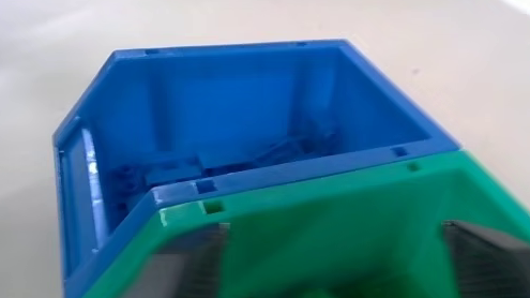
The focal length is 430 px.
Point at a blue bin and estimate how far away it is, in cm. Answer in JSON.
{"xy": [172, 127], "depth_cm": 24.8}
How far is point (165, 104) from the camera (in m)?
0.237
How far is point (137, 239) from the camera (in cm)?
13.8
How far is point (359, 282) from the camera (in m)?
0.213
